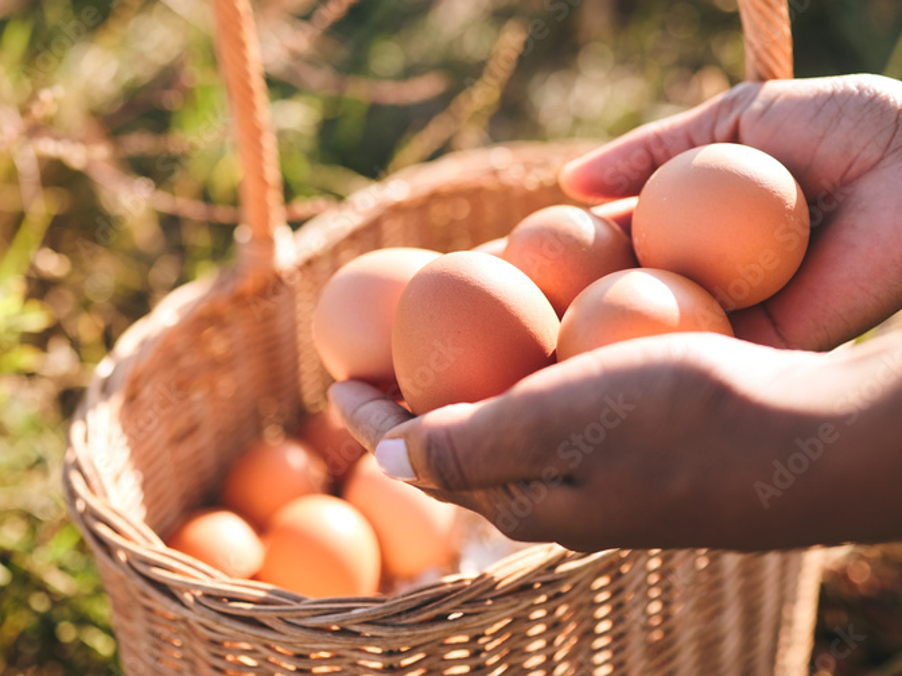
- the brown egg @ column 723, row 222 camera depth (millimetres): 318
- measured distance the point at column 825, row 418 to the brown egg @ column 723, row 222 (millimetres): 97
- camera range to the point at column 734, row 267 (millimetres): 321
